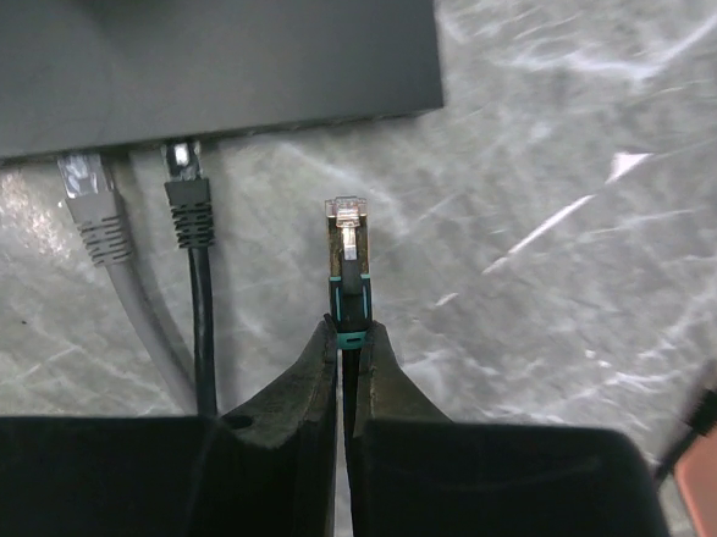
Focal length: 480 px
[request] For the surface at <540, 252> and the surface at <93, 250>, how much farther from the camera is the first?
[reply] 6.3cm
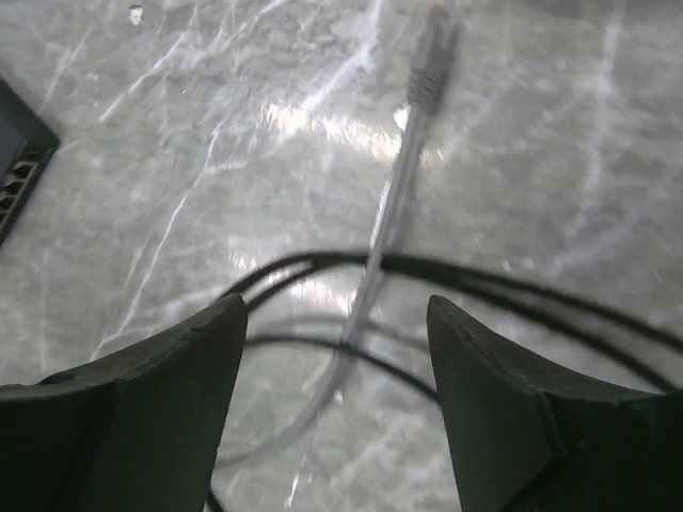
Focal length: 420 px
[request] For the surface at <41, 29> and the surface at <510, 276>, how much farther from the camera is the first?
[reply] 6.0cm
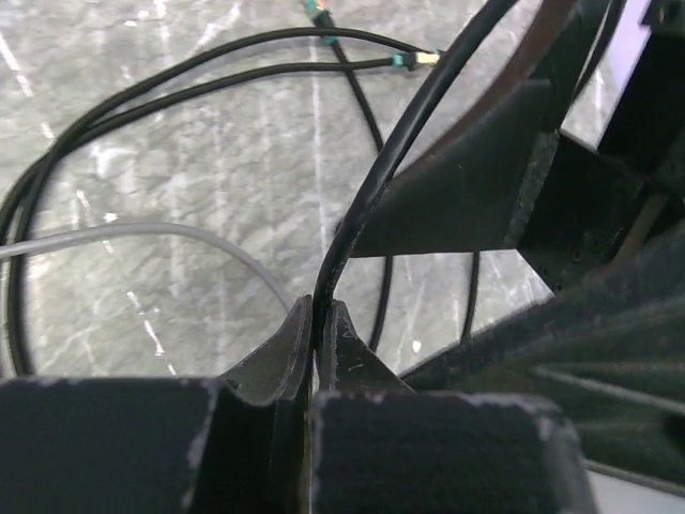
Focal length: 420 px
[request] For the surface at <145, 336> and the surface at <361, 235>, how much farther from the camera is the first?
[reply] 9.5cm
